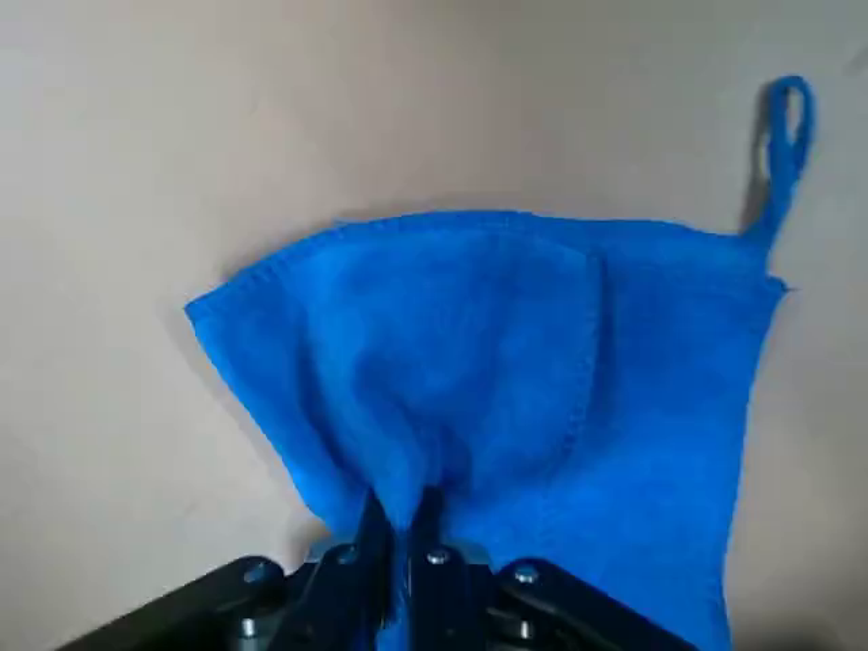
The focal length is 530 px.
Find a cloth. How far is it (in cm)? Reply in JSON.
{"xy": [487, 353], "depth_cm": 15.6}
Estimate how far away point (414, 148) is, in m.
0.152
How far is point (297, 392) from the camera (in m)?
0.154
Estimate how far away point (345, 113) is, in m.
0.151
